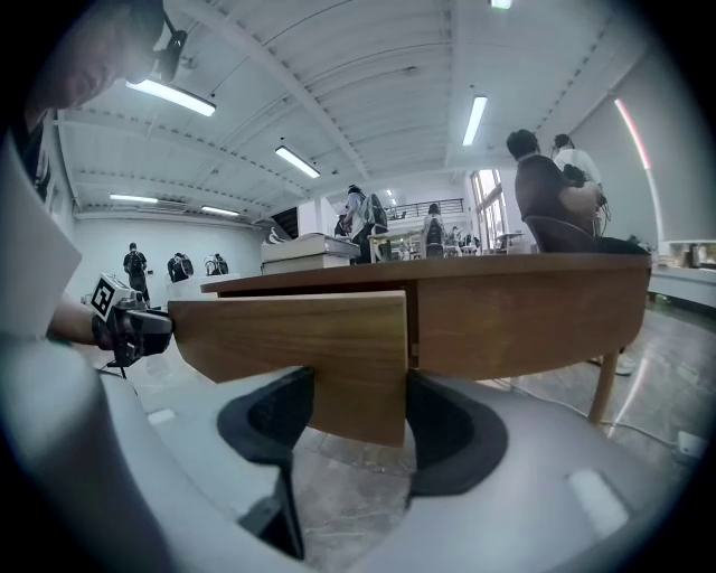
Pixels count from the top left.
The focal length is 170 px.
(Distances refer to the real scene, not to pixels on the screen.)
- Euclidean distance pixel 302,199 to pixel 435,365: 544.6 centimetres.
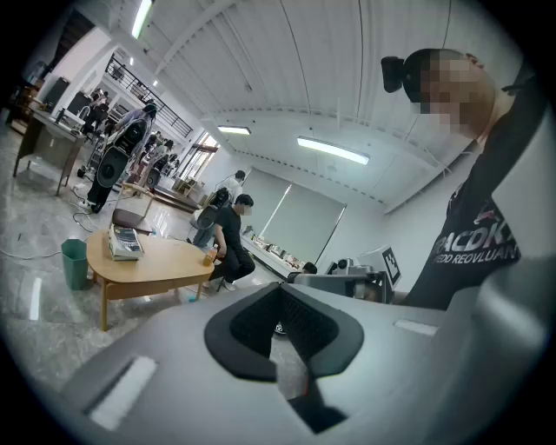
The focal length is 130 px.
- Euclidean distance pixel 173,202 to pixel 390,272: 477.8 centimetres.
